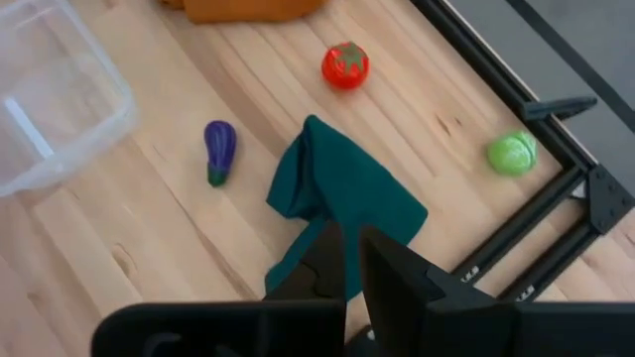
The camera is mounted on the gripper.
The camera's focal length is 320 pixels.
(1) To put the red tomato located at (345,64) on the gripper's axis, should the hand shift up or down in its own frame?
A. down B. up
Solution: B
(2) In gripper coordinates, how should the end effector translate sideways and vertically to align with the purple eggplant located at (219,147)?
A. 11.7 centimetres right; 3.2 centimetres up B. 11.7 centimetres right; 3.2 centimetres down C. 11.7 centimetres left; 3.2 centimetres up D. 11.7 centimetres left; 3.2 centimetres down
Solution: D
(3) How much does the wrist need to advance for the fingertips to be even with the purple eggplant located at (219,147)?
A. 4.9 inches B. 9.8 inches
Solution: B
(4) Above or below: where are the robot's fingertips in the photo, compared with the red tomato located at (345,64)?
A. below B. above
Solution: A
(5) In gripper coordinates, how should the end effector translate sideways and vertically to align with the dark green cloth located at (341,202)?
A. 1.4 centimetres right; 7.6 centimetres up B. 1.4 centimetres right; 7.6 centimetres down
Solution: B
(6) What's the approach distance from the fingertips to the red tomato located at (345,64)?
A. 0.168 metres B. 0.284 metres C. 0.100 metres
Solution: B
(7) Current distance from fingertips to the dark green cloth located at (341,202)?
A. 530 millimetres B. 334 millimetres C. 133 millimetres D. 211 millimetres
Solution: D
